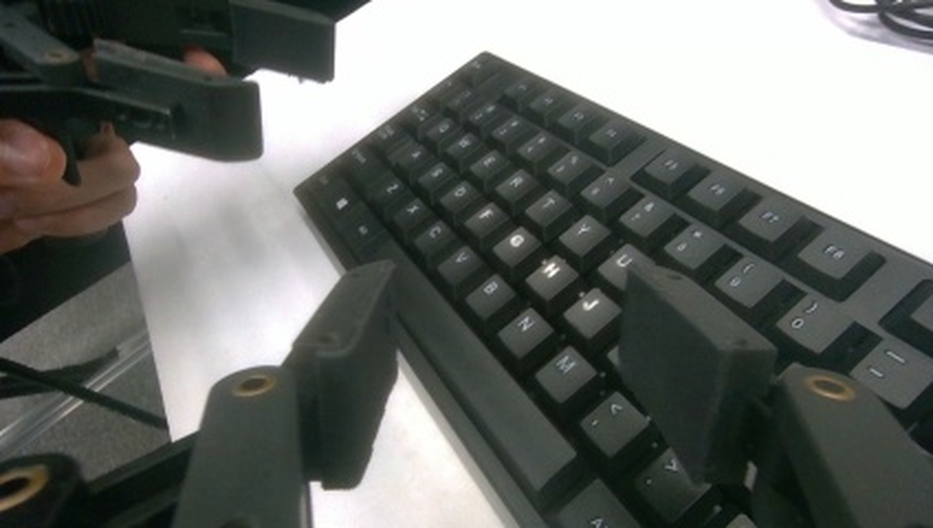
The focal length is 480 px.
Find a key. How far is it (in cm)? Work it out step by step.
Position in the image: (551, 265)
Edges: (536, 294), (567, 263)
Span in the image = √((567 - 536)² + (294 - 263)²) = 44 px
Physical span ≈ 1.5 cm
Depth = focal length · physical span / span in the image = 480 · 1.5 / 44 = 16.4 cm
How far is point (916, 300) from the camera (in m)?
0.122
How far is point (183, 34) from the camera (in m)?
0.181
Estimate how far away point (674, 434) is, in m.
0.079
